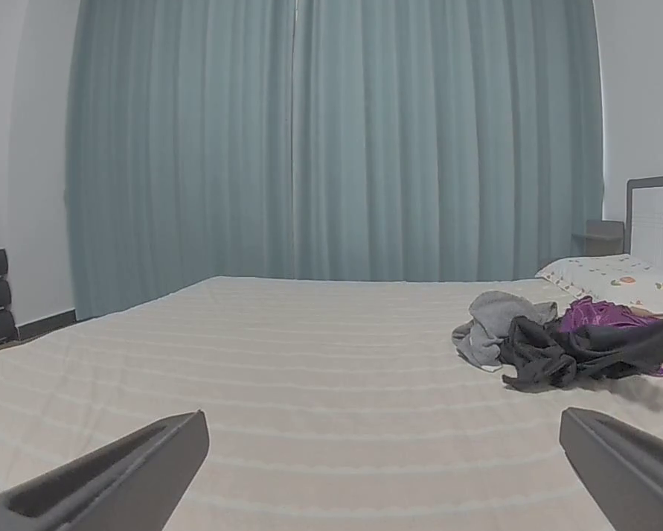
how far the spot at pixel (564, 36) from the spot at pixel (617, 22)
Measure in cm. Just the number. 32
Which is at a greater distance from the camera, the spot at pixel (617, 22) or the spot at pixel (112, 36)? spot at pixel (112, 36)
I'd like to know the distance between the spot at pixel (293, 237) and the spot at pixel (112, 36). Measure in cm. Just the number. 183
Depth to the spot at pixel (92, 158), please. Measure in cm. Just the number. 228
